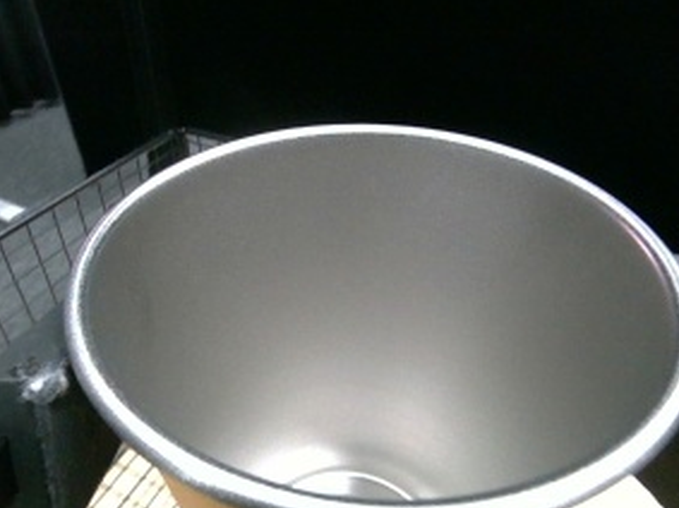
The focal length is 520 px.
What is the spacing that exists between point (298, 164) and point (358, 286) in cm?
3.3

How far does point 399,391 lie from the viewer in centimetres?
13.5

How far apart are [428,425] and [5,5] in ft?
8.309

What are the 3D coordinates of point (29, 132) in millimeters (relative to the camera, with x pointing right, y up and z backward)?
(-1278, 500, -2072)

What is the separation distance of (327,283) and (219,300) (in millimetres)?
26

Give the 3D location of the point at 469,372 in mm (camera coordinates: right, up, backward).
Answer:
(27, -25, -109)

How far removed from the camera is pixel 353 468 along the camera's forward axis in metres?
0.150

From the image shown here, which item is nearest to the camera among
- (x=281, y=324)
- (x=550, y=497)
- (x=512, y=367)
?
(x=550, y=497)

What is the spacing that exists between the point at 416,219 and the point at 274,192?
2.7cm

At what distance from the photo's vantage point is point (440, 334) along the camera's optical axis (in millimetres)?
113

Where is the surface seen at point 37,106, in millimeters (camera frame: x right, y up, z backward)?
(-1364, 666, -2268)

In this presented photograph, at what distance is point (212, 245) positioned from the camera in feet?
0.309

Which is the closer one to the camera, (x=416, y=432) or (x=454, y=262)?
(x=454, y=262)

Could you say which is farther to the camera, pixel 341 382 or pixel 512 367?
pixel 341 382

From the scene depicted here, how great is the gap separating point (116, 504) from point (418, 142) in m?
0.273

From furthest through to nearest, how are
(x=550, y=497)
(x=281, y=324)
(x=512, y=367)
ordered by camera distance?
(x=281, y=324)
(x=512, y=367)
(x=550, y=497)

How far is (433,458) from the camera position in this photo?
5.23 inches

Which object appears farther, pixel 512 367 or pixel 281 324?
pixel 281 324

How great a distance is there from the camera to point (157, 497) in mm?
276

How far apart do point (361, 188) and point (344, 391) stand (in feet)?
0.215

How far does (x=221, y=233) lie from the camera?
0.095 m

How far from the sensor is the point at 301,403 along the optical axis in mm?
141

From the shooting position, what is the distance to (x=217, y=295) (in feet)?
0.325
